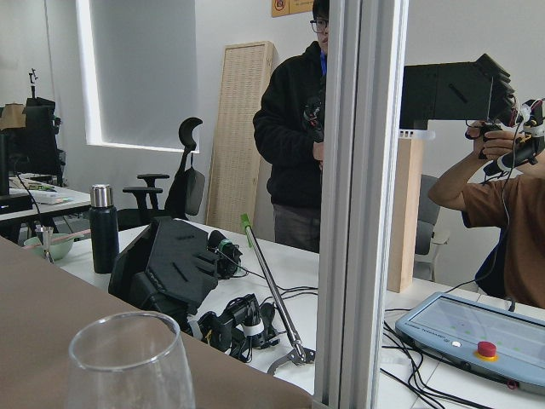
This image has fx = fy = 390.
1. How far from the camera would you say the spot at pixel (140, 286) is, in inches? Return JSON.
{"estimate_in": 29}
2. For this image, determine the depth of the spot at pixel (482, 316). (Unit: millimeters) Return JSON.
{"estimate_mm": 831}
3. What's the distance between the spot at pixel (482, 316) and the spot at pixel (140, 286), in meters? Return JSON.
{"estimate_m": 0.70}
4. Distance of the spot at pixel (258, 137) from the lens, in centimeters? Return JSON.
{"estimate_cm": 140}
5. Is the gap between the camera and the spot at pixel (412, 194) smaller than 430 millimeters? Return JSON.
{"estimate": false}
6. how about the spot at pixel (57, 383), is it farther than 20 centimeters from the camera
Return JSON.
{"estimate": true}
